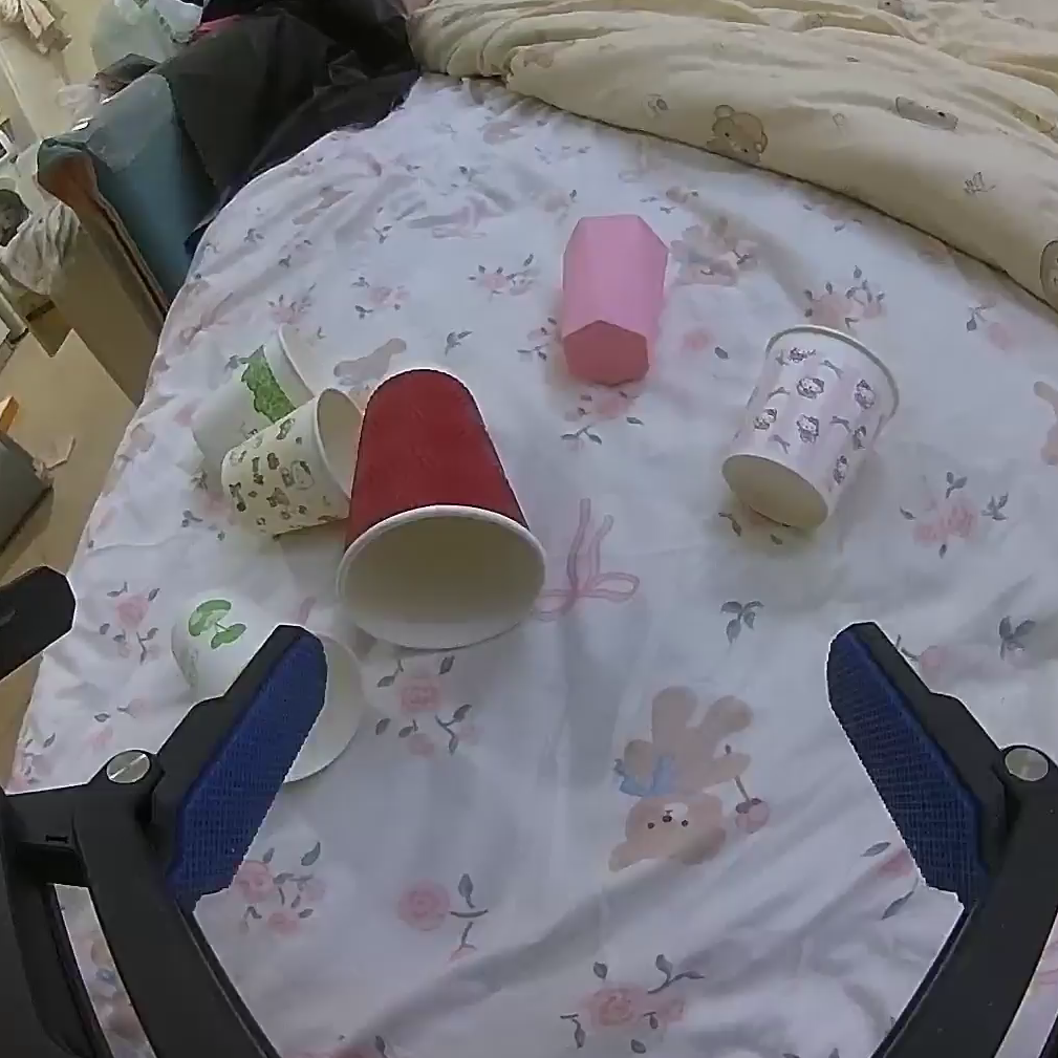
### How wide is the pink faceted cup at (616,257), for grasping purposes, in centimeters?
about 5.9 cm

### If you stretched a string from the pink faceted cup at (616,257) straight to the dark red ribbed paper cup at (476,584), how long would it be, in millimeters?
about 208 mm

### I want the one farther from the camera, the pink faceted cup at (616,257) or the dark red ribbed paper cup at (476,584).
the pink faceted cup

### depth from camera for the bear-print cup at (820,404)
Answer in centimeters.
about 26.3 cm

